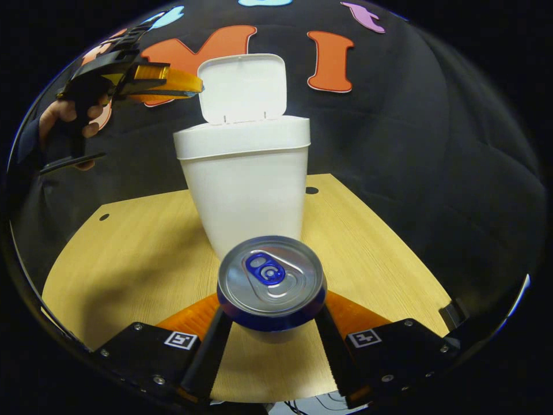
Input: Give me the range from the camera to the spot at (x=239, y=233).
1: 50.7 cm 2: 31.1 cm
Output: 2: 31.1 cm
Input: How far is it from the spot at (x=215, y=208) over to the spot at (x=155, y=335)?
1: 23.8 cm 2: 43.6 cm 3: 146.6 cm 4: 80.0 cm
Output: 1: 23.8 cm
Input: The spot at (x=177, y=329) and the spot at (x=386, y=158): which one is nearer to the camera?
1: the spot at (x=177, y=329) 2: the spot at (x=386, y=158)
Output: 1: the spot at (x=177, y=329)
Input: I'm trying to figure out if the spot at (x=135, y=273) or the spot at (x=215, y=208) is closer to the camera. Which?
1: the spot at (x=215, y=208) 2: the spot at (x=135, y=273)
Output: 1: the spot at (x=215, y=208)
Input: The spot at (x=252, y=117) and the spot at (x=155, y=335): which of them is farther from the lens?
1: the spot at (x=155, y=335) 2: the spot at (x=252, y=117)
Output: 2: the spot at (x=252, y=117)
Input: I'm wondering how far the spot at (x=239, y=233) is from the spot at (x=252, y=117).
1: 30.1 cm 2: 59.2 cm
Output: 1: 30.1 cm
